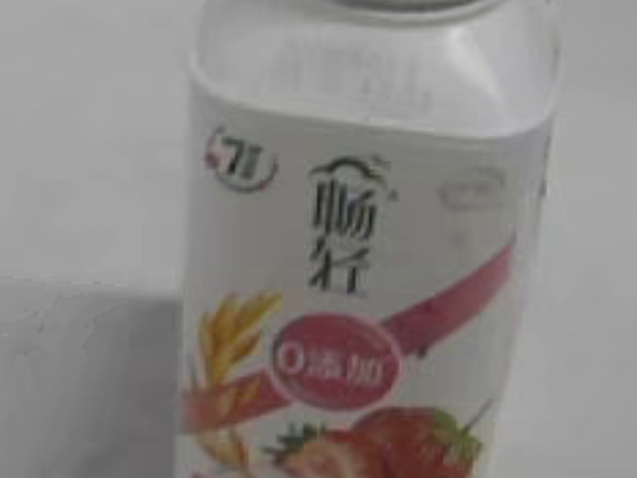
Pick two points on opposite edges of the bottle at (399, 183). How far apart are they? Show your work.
Real span ≈ 5.6 cm
Endpoints: (189, 152), (540, 205)
Span in pixels = √((540 - 189)² + (205 - 152)²) = 355 px
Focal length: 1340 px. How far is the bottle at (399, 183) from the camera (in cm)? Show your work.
Depth = focal length × real span / span in pixels = 1340 × 5.6 / 355 = 21.1 cm
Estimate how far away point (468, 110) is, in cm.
19.6
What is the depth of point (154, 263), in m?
0.307
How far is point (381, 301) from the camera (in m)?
0.209
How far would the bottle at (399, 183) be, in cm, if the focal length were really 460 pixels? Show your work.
Depth = focal length × real span / span in pixels = 460 × 5.6 / 355 = 7.3 cm
